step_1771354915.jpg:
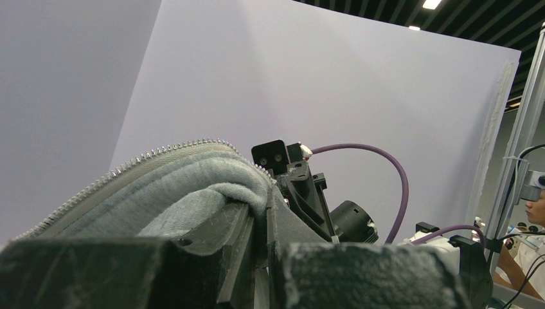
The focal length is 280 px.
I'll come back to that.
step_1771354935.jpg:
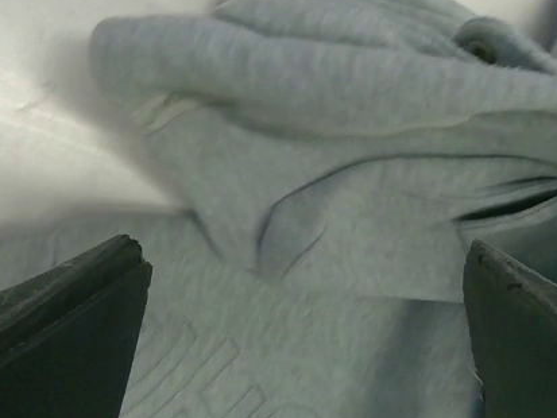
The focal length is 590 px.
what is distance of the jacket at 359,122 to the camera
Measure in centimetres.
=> 22.3 centimetres
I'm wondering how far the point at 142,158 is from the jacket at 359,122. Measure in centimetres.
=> 15.4 centimetres
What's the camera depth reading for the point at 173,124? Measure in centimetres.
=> 27.2 centimetres
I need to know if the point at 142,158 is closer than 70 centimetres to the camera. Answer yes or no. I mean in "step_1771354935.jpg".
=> Yes
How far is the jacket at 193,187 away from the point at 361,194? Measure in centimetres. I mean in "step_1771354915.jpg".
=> 74.8 centimetres
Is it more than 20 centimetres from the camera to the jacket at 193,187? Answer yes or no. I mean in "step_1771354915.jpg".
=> No
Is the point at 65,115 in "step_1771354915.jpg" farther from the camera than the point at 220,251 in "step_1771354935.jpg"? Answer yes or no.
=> Yes
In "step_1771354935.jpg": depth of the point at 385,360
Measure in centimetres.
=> 41.0 centimetres
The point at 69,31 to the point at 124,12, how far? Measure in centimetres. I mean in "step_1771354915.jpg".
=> 17.2 centimetres
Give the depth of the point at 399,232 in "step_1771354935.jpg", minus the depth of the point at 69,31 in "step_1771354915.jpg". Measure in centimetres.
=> -29.5 centimetres
